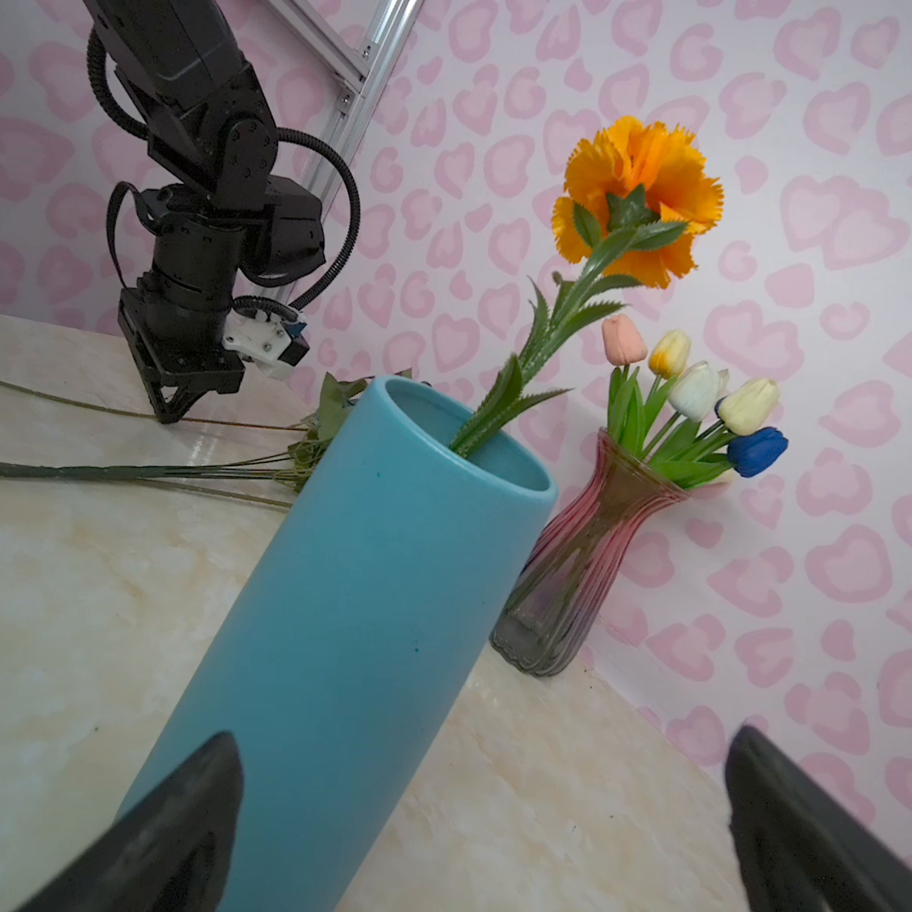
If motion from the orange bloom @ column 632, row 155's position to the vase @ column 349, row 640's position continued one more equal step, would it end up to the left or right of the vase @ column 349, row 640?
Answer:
left
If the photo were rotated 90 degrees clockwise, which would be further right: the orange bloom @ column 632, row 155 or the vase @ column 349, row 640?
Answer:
the orange bloom
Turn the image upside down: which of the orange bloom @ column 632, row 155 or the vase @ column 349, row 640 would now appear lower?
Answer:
the orange bloom
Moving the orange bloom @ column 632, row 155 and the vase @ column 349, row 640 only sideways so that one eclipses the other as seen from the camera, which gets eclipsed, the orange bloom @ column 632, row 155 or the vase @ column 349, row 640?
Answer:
the orange bloom
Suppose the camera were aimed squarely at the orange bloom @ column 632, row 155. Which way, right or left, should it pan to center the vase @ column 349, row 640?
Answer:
left
